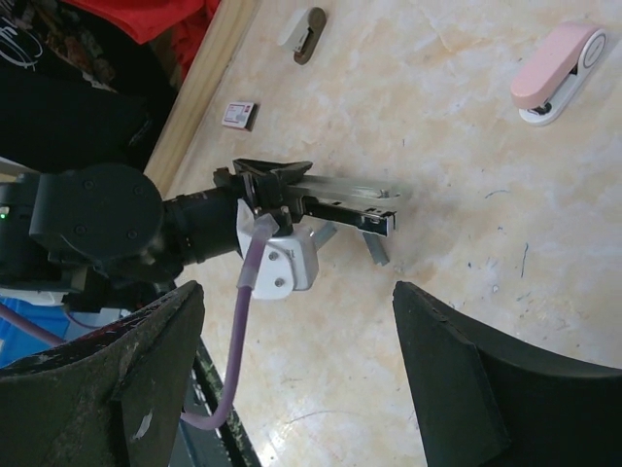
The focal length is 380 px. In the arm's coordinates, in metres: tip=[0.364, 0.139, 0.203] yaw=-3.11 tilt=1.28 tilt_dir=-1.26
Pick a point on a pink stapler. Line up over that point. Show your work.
Pink stapler: at (551, 77)
Going straight down, the gripper lands at: (474, 319)
Offset right in the image ≈ 0.082 m
Offset up in the image ≈ 0.144 m
Image right, in the arm's axes = (cos(yaw), sin(yaw)) = (cos(-3.11), sin(-3.11)) = (-1.000, -0.032)
Image up, in the arm's axes = (-sin(yaw), cos(yaw)) = (0.032, -1.000)
Move = offset right * image right + offset up * image up = 0.082 * (-1.000, -0.032) + 0.144 * (0.032, -1.000) = (-0.077, -0.147) m
Target = tip + move = (0.364, 0.139) + (-0.077, -0.147) = (0.287, -0.008) m
Distance to move = sqrt((-0.077)^2 + (-0.147)^2) = 0.166 m
Lined up before the move (within 0.02 m)? 0.166 >= 0.02, so no
